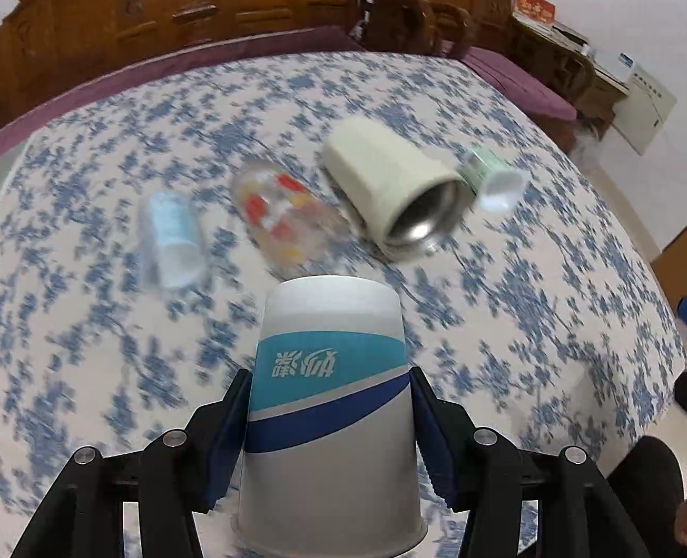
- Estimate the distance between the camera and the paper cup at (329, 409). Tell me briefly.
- I'd say 85 mm.
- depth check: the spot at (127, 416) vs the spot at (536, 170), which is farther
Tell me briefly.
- The spot at (536, 170) is more distant.
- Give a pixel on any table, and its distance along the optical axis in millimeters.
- (569, 304), 290 mm
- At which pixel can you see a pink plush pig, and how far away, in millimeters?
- I don't see any pink plush pig in this image.
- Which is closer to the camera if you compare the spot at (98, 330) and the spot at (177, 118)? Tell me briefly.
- The spot at (98, 330) is nearer the lens.
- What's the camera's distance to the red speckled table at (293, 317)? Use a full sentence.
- I can't find the red speckled table in this picture.
